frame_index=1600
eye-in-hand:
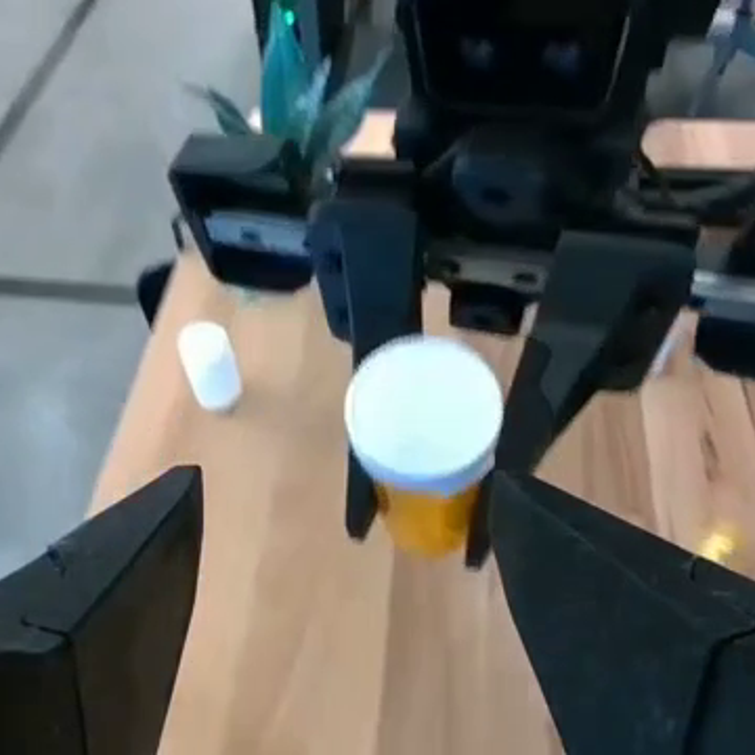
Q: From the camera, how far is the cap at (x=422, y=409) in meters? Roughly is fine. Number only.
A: 0.11
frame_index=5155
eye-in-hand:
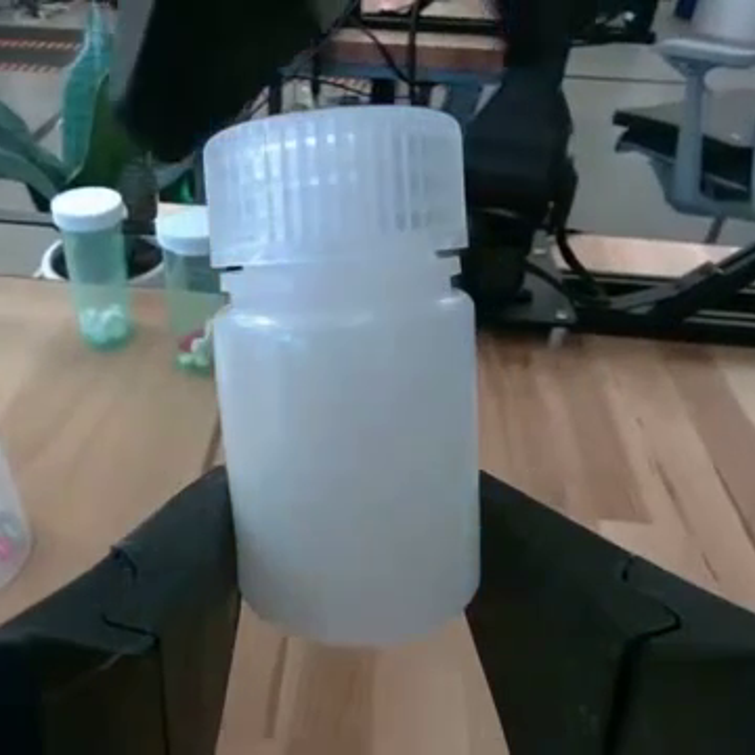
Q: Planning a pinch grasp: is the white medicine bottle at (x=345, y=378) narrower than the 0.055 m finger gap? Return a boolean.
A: true
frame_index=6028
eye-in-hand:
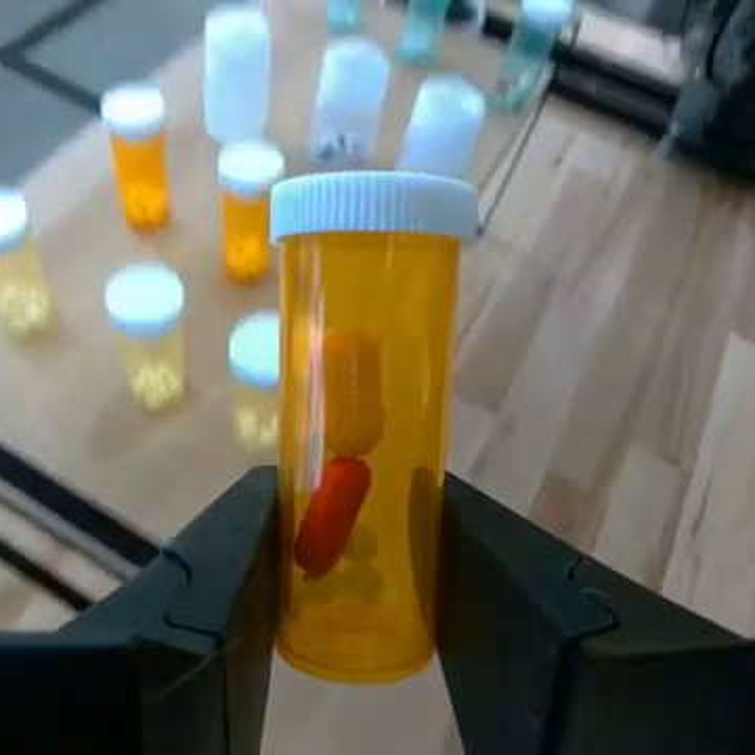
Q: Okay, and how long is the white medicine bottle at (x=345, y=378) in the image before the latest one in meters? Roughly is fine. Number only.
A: 0.07
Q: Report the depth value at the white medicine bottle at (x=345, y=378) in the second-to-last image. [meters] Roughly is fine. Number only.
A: 0.08
